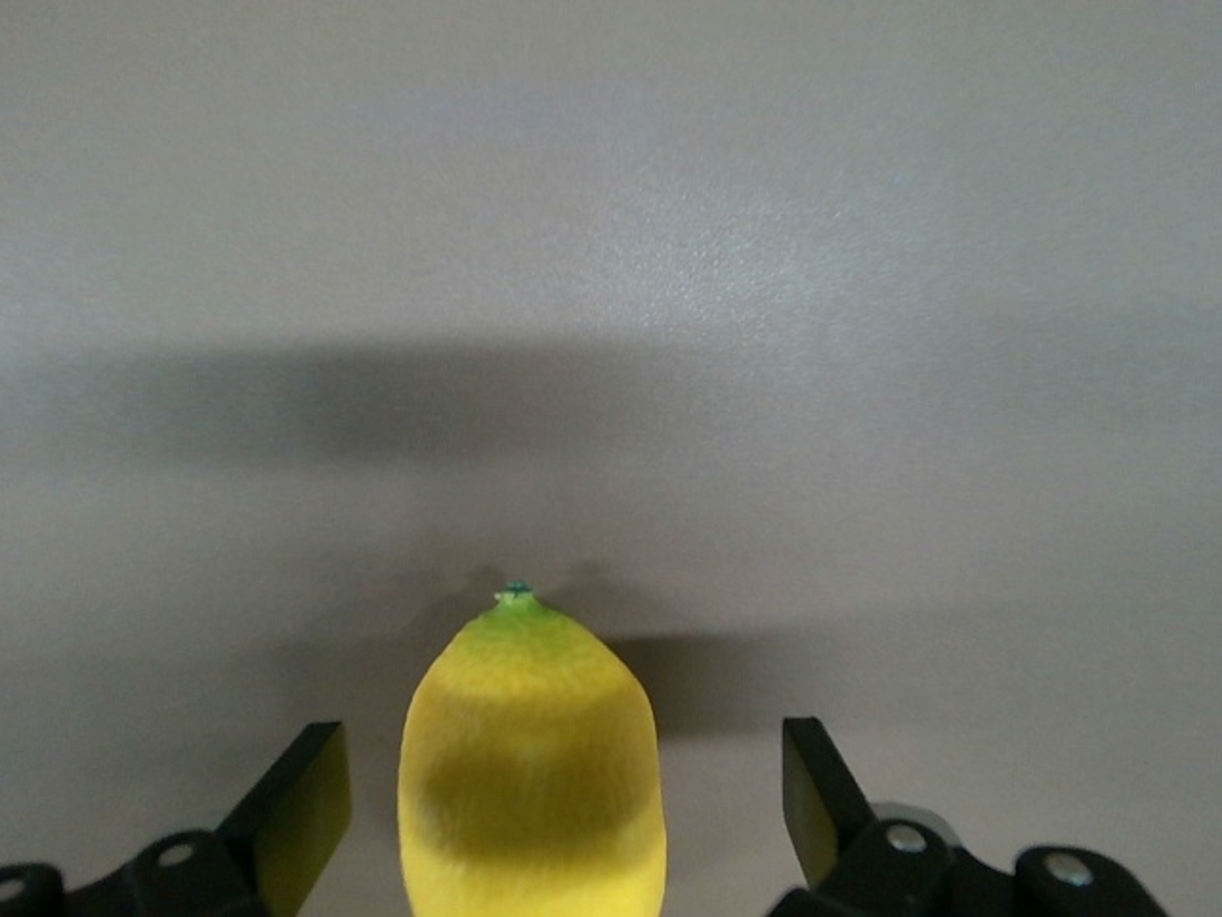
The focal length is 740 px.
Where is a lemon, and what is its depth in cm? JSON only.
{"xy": [527, 763], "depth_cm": 14.4}
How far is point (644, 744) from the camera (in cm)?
16.2
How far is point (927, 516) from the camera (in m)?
0.193
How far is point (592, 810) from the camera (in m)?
0.146
